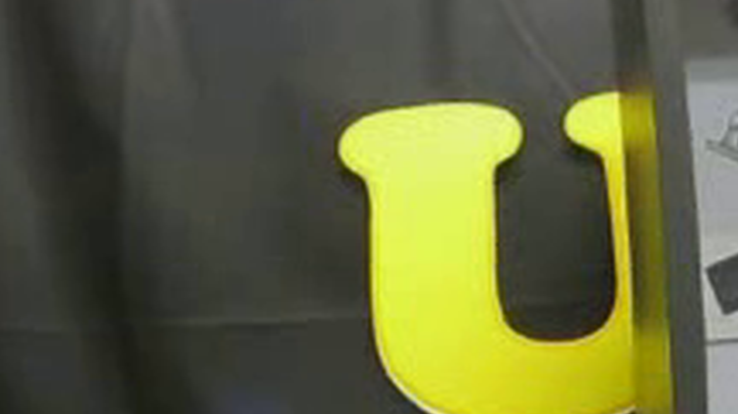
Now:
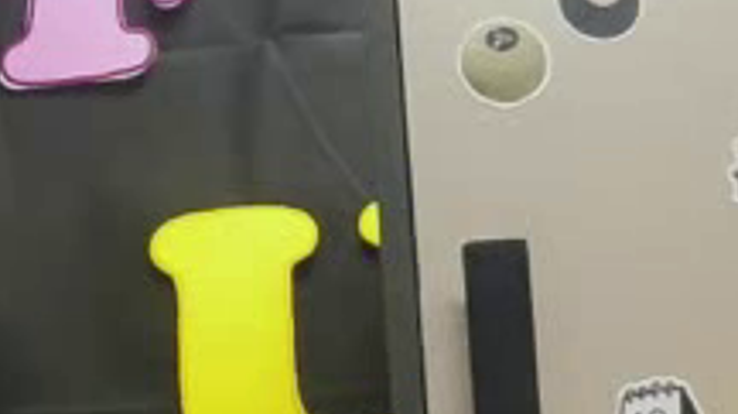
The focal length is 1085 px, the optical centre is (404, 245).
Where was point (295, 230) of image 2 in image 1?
[497, 130]
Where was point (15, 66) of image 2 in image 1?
out of view
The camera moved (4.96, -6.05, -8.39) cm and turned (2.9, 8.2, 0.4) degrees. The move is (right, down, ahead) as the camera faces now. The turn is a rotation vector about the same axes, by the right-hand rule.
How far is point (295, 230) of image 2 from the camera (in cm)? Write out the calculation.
Same point in image 1: (497, 130)
Lens distortion: too large to triangulate
Depth by eye ~ 111.5 cm
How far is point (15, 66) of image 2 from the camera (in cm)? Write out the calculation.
Same point in image 1: out of view, so can't triangulate
Depth by eye ~ 119.6 cm
